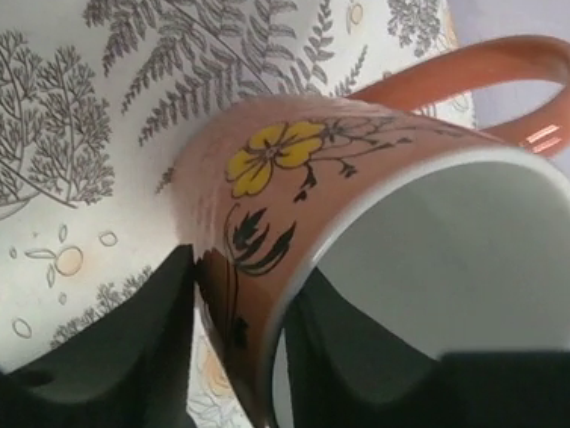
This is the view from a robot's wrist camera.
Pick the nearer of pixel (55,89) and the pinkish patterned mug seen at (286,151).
The pinkish patterned mug seen at (286,151).
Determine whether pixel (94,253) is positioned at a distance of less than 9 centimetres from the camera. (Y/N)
N.
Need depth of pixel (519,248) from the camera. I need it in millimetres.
154 millimetres.
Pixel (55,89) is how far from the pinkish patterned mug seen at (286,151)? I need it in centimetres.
7.4 centimetres.
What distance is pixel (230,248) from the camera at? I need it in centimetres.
12.8 centimetres.
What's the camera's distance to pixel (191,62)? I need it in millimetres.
196 millimetres.
